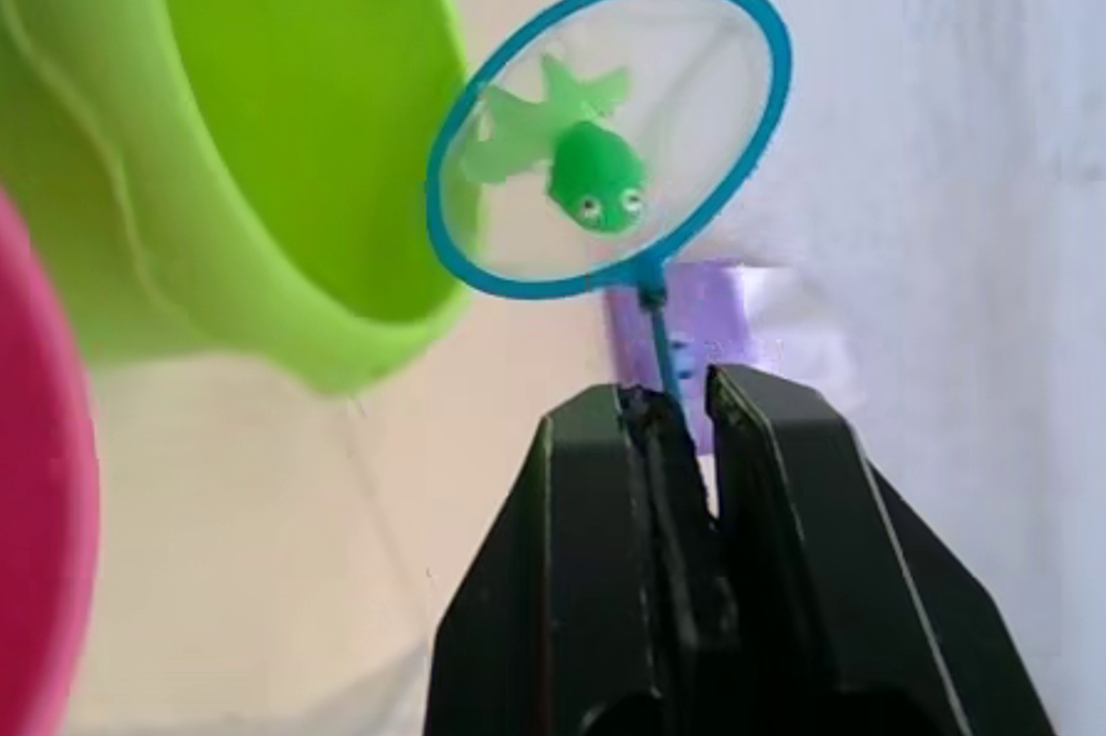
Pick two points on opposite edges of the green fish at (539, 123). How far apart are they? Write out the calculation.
Real span ≈ 3.2 cm
Edge pixels: (483, 102), (643, 162)
Apparent span = √((643 - 483)² + (162 - 102)²) = 171 px
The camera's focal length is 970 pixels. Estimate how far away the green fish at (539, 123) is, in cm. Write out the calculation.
Distance = focal length · real span / apparent span = 970 · 3.2 / 171 = 18.2 cm
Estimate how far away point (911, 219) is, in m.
0.639
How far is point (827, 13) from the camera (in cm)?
59.5
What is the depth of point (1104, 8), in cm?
52.5
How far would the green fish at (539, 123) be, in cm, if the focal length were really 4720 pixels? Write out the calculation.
Distance = focal length · real span / apparent span = 4720 · 3.2 / 171 = 88.3 cm
